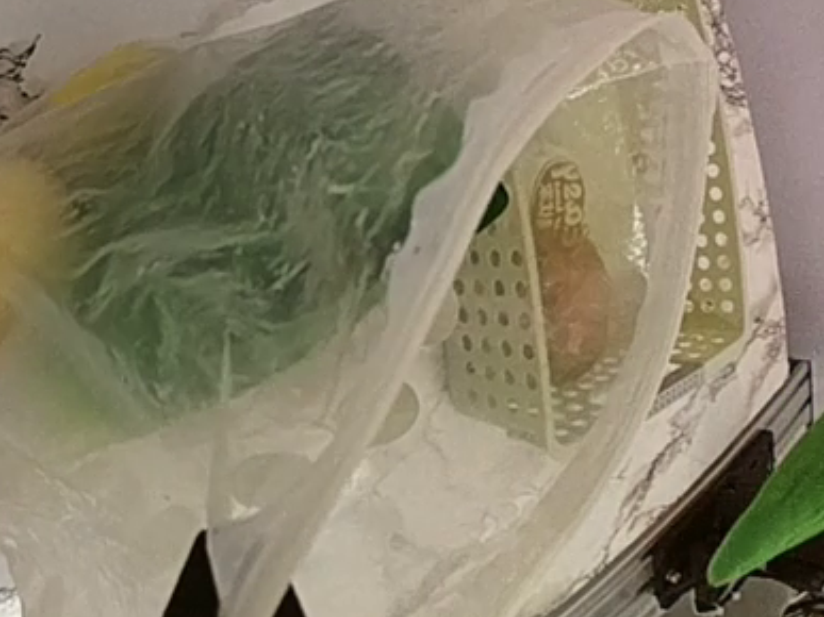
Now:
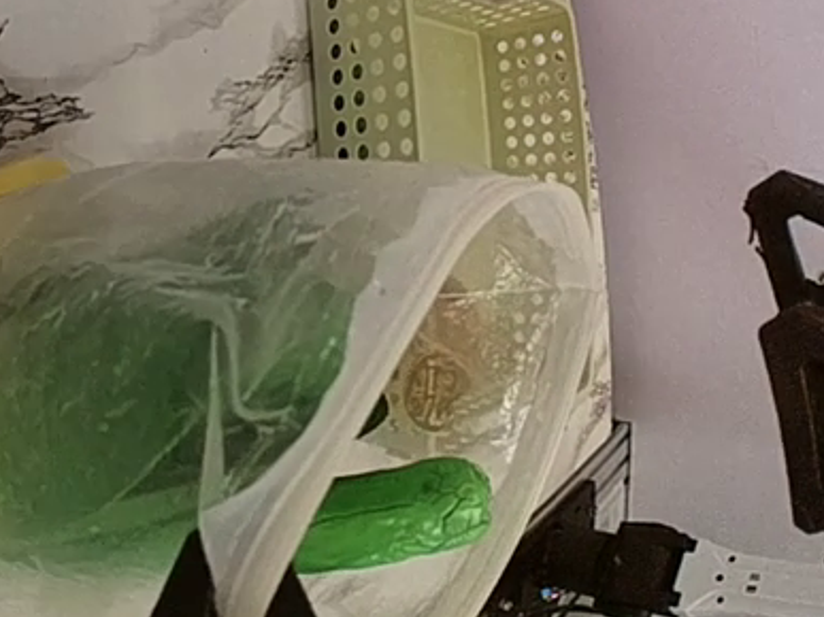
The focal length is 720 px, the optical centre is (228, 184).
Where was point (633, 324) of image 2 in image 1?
[803, 252]
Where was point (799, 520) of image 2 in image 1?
moved
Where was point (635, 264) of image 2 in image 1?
[798, 186]
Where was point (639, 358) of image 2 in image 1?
[813, 289]
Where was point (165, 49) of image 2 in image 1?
[215, 34]
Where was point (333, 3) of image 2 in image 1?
out of view
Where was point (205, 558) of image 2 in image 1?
on the gripper
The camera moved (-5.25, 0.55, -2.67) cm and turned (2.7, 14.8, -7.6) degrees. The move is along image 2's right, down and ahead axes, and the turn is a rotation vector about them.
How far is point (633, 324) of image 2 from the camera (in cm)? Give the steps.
Match in image 1: (803, 252)
Lens distortion: too large to triangulate
Depth ≈ 68.3 cm
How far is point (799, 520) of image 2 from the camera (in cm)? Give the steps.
Match in image 1: it moved, so can't triangulate
Depth ≈ 14.3 cm
